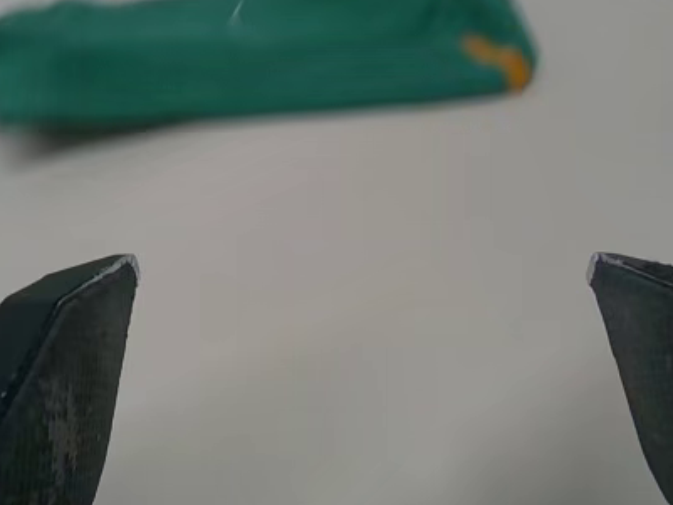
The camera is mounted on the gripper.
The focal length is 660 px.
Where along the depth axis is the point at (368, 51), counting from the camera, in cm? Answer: 23.8 cm
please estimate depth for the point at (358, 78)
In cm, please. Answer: 23.0 cm
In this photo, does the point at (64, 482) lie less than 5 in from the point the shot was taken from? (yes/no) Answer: Yes
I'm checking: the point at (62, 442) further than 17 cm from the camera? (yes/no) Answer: No
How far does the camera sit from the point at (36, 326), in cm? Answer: 6.9 cm
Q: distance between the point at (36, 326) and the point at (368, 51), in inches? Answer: 7.5 in
